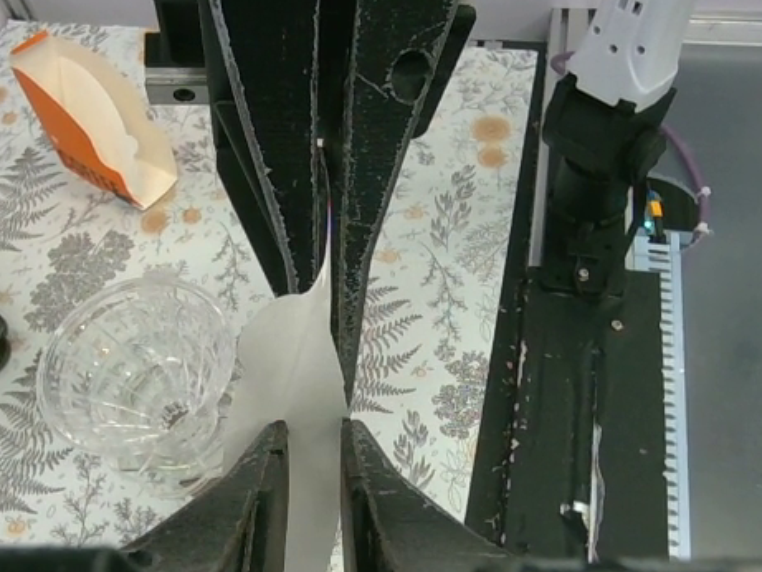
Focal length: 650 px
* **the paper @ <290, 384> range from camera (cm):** 15.1
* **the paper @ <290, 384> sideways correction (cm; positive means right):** -0.5
